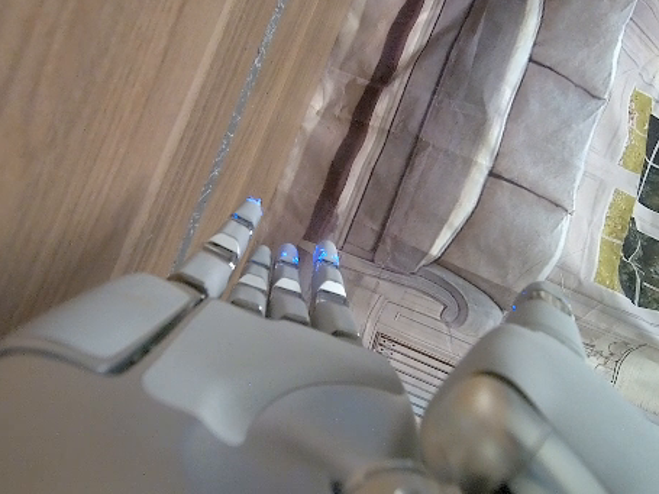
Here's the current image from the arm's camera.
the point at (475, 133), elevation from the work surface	27 centimetres
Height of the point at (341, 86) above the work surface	4 centimetres
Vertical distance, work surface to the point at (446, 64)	19 centimetres
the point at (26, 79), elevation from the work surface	0 centimetres
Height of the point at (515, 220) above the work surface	37 centimetres
